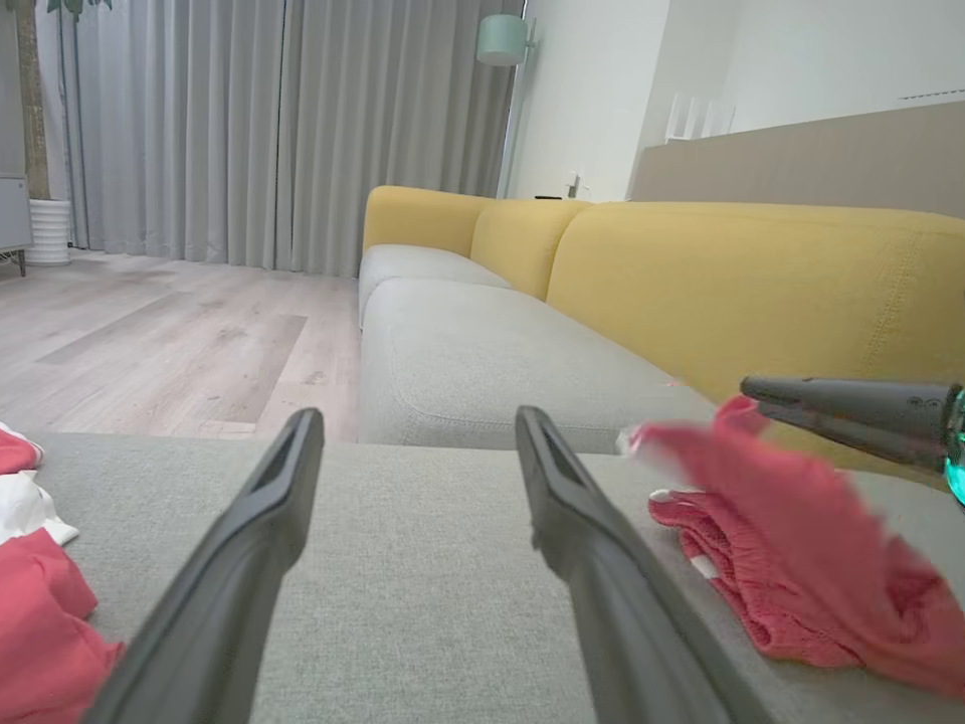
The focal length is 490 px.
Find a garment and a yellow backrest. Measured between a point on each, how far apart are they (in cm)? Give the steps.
Garment: pixel (842, 601), depth ≈ 24.0 cm
Yellow backrest: pixel (521, 224), depth ≈ 197.9 cm
Difference across the image ≈ 78.2 cm
Depth difference = 197.9 − 24.0 = 173.9 cm
Total distance = √(difference across the image² + depth difference²) = √(78.2² + 173.9²) = 190.7 cm
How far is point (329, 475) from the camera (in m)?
0.386
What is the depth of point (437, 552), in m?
0.305
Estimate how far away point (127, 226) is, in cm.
335.5
